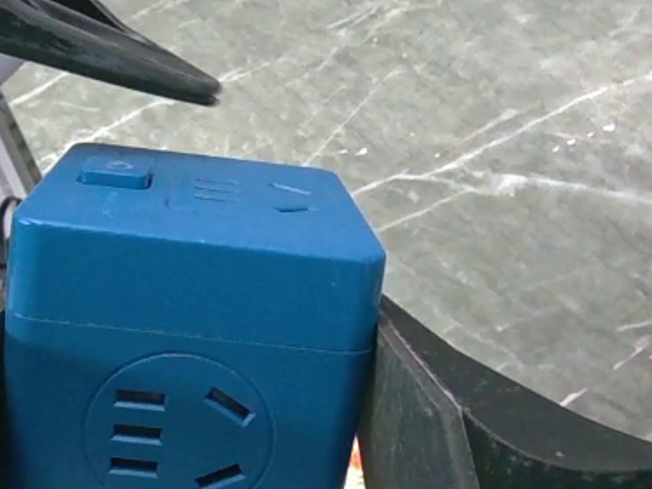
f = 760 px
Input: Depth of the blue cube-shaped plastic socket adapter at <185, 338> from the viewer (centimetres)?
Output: around 11.4 cm
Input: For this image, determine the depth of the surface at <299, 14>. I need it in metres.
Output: around 0.553 m
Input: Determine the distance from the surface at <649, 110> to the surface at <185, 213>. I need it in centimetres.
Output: around 38.0 cm
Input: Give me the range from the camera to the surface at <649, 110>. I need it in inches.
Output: around 17.2 in
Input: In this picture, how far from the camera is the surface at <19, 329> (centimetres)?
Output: around 11.2 cm
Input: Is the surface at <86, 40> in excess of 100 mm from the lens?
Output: yes
